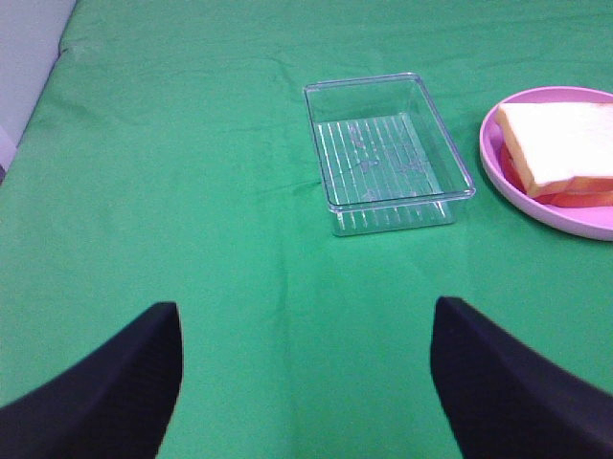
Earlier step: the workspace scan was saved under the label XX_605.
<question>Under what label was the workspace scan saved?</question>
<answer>The workspace scan was saved under the label XX_605.</answer>
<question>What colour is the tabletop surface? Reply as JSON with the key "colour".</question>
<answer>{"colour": "green"}</answer>
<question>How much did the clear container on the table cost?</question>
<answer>The photo doesn't show what the clear container cost, so I can't tell.</answer>
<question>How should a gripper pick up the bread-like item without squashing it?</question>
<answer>Gently, with a light grip.</answer>
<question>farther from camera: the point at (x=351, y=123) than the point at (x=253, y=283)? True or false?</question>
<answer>true</answer>
